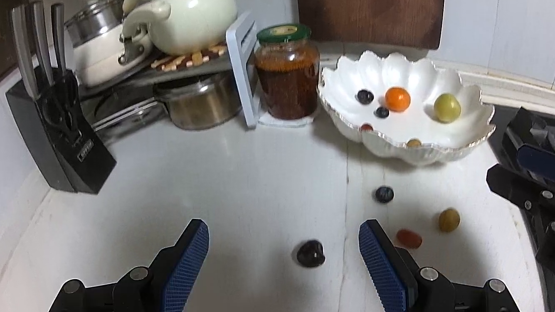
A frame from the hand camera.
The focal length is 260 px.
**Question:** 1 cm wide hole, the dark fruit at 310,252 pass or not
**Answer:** no

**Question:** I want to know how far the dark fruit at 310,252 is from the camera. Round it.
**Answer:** around 23 cm

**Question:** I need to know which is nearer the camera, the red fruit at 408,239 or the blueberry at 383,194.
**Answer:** the red fruit

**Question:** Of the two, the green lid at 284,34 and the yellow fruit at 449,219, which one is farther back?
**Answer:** the green lid

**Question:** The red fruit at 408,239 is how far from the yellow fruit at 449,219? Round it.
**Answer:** around 5 cm

